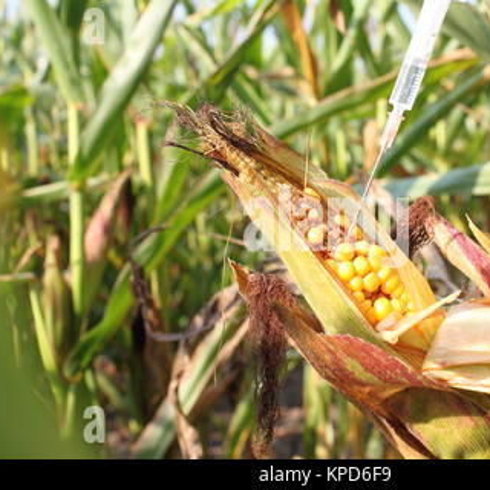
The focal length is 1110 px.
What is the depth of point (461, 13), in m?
0.745
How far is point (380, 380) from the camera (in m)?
0.501
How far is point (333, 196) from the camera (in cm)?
55.4
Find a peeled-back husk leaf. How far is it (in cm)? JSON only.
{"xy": [285, 239], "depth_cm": 51.5}
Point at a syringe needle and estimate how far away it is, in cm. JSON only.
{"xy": [366, 190], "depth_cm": 49.0}
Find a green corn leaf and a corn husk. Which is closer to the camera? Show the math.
Green corn leaf: pixel (362, 97), depth ~ 93.7 cm
Corn husk: pixel (437, 333), depth ~ 51.0 cm
Comparison: 51.0 < 93.7
Answer: corn husk
